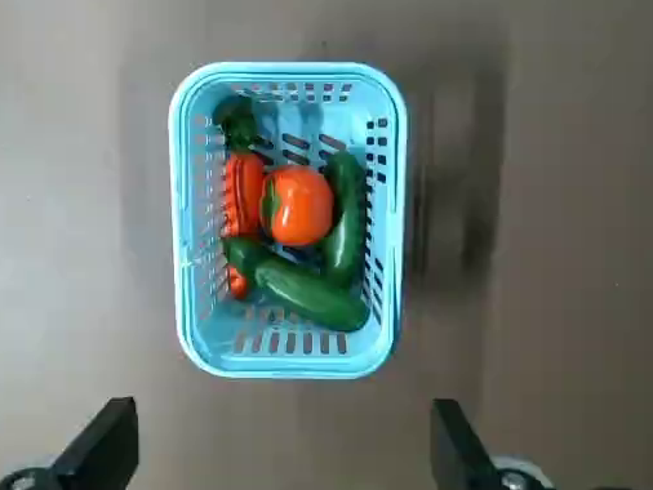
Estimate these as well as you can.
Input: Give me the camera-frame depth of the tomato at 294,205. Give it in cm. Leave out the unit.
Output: 49.6
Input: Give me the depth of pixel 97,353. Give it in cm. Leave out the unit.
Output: 60.7
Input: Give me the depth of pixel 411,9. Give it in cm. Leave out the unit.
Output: 53.2
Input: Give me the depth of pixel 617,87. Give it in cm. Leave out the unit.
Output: 55.3
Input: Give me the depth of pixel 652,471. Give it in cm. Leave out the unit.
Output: 65.3
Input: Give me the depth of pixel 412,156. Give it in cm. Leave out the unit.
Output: 56.5
